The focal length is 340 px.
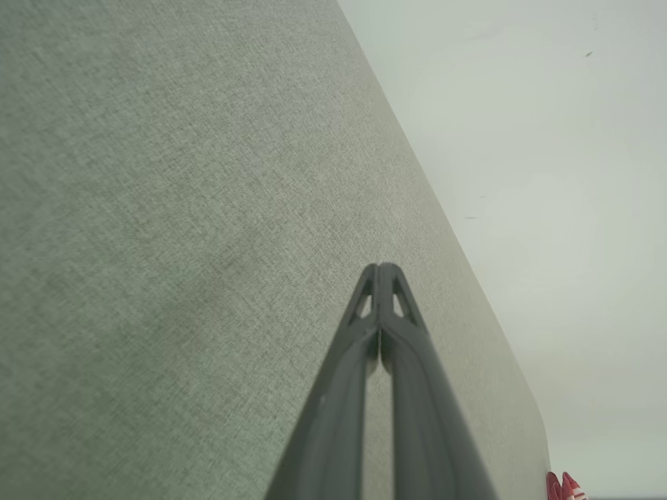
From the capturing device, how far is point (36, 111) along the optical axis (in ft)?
0.43

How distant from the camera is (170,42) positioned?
7.44 inches

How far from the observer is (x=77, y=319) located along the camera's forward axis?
0.402ft

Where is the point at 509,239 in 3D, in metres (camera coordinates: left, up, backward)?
(-0.338, 0.020, -0.613)

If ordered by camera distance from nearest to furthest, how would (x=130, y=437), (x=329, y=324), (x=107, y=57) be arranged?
(x=130, y=437) < (x=107, y=57) < (x=329, y=324)

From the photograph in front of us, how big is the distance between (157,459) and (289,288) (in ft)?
0.32

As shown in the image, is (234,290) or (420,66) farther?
(420,66)

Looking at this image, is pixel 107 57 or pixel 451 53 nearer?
pixel 107 57

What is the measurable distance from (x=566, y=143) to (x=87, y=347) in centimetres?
64.1

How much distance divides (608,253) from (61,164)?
2.461ft

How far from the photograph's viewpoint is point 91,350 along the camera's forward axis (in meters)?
0.12

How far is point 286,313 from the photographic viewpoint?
0.621ft

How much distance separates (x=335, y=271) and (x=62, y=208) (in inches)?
5.66

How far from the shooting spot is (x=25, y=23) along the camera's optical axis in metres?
0.14

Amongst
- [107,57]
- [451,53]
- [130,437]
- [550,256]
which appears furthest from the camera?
[550,256]

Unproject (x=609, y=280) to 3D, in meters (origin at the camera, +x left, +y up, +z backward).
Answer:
(-0.536, -0.057, -0.585)

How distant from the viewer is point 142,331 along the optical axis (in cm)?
13.6

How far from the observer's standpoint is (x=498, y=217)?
599mm

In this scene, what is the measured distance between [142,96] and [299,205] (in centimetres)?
9.8

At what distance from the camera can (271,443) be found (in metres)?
0.16

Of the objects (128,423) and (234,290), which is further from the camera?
(234,290)

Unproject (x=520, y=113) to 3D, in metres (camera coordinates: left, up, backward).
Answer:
(-0.298, 0.220, -0.511)
